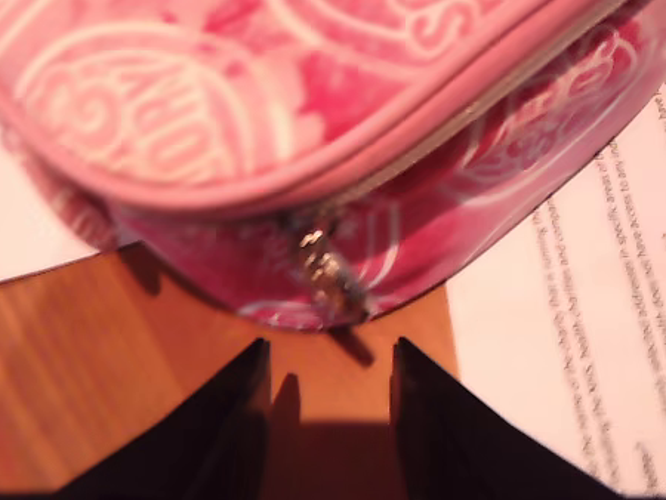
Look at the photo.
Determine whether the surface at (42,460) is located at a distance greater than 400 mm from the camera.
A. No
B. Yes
A
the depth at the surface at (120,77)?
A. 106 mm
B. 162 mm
A
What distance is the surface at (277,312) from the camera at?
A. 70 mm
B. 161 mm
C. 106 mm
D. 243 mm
B
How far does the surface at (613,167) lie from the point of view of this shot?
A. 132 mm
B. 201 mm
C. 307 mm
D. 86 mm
B
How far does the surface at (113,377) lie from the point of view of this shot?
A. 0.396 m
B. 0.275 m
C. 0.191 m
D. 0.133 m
C
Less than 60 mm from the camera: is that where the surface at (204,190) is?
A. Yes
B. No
B
